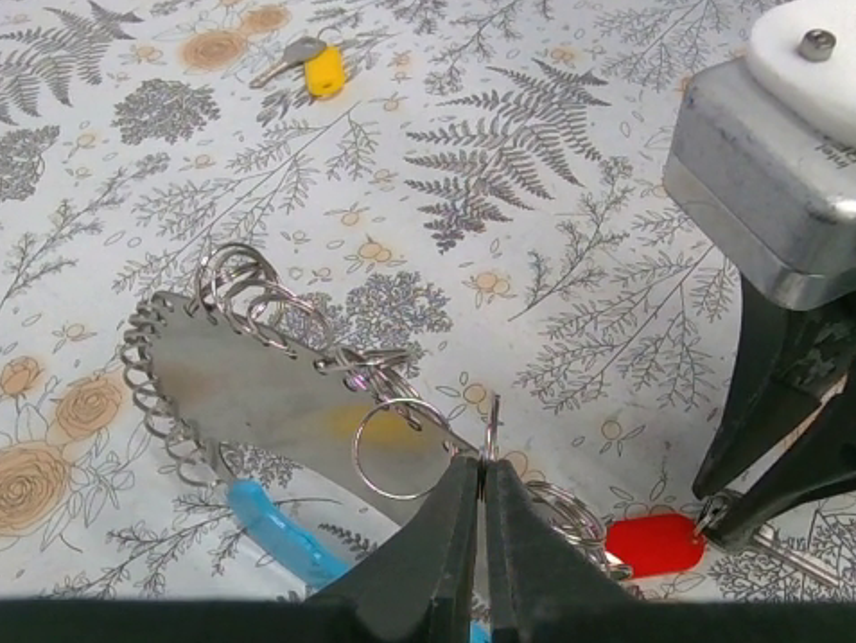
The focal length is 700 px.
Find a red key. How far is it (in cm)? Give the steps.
Location: (657, 543)
Endpoints: (651, 515), (660, 574)
Apparent size = √((660 − 651)² + (574 − 515)²) = 60 px
True size ≈ 2.1 cm
Depth = focal length × true size / apparent size = 700 × 2.1 / 60 = 24.5 cm
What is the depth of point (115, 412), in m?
0.292
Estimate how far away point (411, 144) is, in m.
0.374
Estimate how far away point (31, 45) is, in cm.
42.9
